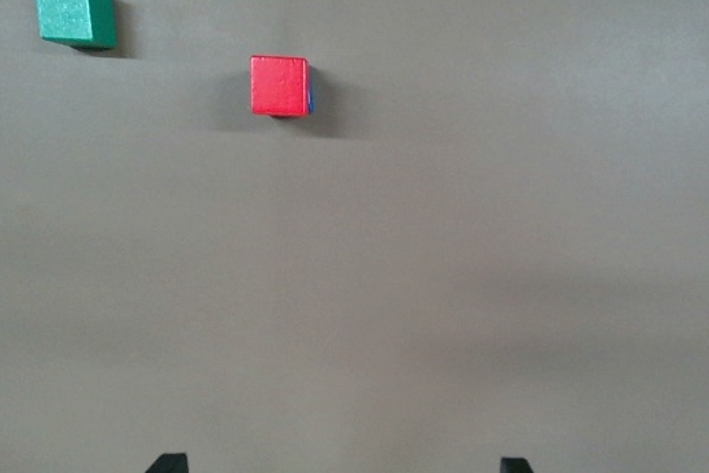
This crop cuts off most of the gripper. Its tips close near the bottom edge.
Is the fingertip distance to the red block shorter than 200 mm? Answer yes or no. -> no
